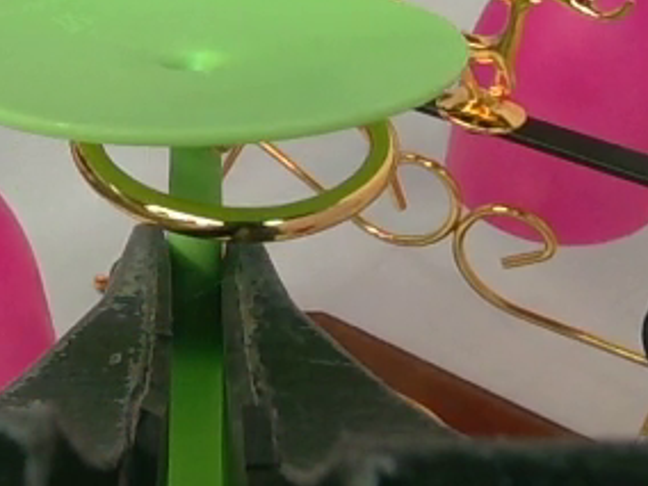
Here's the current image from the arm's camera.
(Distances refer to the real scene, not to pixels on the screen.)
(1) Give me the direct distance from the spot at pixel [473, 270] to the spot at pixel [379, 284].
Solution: About 5.1 cm apart.
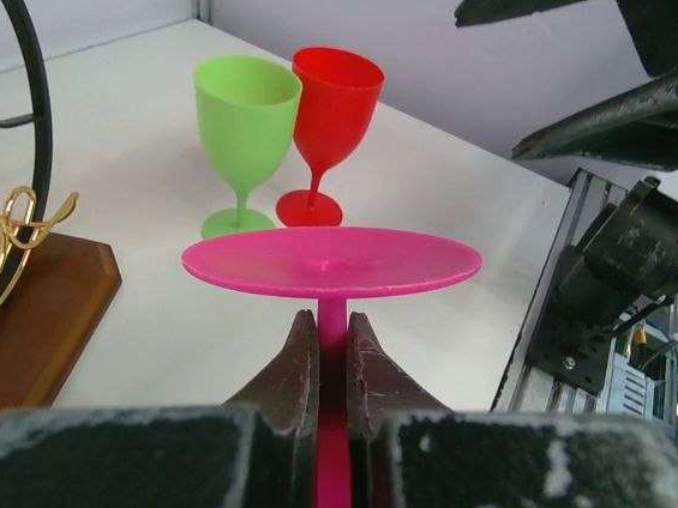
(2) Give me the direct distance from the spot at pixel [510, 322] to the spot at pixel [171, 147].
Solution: About 43.5 cm apart.
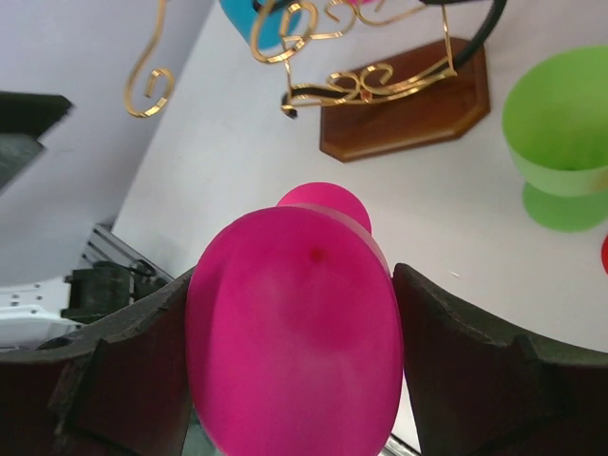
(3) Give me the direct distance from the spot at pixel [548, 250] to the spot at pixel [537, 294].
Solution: About 4.4 cm apart.
